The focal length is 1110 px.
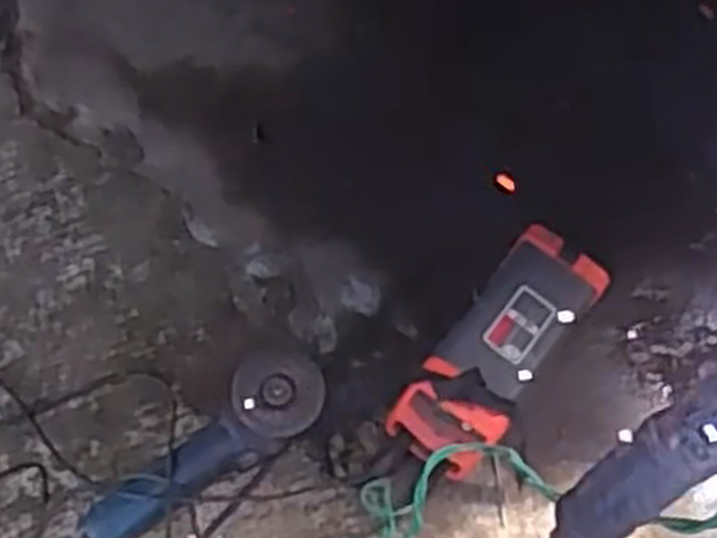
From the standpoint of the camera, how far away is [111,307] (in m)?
1.276

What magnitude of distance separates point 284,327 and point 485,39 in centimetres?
41.2

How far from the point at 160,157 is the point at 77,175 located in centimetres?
10.0

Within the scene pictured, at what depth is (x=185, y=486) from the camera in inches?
45.61

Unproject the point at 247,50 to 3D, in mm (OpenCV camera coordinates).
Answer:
(-141, -280, 1421)

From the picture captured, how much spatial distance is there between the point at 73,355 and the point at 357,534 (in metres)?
0.376

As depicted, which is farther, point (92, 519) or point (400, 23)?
point (400, 23)

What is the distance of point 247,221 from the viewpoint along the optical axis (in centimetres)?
132.2

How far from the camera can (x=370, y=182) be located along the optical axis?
132.8cm

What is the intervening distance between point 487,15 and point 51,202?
1.837ft

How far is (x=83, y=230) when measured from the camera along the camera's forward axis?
4.297 ft

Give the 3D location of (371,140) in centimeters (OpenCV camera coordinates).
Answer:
(1.6, -15.5, 134.1)

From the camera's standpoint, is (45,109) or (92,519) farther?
(45,109)

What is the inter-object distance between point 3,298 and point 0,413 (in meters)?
0.132

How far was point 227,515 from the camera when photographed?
1.192 m

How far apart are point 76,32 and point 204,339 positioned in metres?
0.431

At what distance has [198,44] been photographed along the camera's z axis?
141.9 centimetres

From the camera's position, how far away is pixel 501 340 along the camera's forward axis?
1144 mm

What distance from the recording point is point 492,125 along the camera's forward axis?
1.310m

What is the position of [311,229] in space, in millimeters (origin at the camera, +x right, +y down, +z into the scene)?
(-55, -48, 1322)
